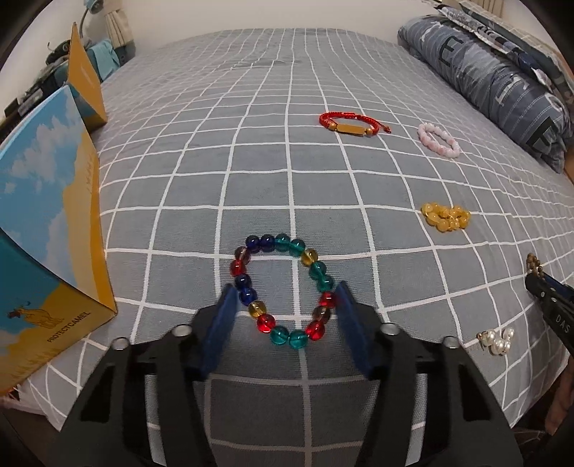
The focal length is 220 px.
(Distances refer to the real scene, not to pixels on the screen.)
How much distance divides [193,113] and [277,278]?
0.252m

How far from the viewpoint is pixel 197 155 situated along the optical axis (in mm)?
181

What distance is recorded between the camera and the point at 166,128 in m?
0.220

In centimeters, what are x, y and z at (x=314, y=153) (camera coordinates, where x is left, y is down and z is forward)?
(-2.5, -7.1, 18.1)

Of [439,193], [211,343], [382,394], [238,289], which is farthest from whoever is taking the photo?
[439,193]

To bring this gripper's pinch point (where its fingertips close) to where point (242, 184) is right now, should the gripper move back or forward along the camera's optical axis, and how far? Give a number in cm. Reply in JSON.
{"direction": "forward", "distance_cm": 3.0}

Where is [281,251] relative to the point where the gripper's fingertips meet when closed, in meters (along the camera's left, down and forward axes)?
(0.002, -0.026, 0.002)

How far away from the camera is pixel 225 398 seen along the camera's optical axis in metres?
0.083

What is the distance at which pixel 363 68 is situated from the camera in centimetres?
46.6

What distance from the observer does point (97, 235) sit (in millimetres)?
130

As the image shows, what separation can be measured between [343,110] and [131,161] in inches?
10.22

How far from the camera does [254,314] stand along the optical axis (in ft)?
0.354

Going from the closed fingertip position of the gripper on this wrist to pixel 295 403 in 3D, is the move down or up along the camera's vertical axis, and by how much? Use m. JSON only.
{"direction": "down", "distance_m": 0.044}

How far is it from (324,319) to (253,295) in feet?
0.130

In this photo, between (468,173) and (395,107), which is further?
(395,107)

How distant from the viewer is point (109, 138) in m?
0.222

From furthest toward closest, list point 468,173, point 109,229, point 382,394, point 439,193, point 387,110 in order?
point 387,110 > point 468,173 > point 439,193 > point 109,229 > point 382,394

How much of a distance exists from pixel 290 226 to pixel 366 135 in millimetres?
143

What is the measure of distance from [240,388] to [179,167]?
0.175 m

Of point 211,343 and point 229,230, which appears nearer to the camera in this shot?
point 211,343

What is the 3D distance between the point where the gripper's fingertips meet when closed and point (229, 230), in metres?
0.053

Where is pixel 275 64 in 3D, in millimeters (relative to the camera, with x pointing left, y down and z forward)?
(26, -424, 425)

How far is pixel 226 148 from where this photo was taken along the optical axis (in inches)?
7.31

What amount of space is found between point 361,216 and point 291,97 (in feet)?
0.732

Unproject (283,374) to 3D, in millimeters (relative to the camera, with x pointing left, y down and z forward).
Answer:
(1, 66, 91)

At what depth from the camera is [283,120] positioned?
21.9 centimetres

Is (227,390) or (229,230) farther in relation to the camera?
(229,230)
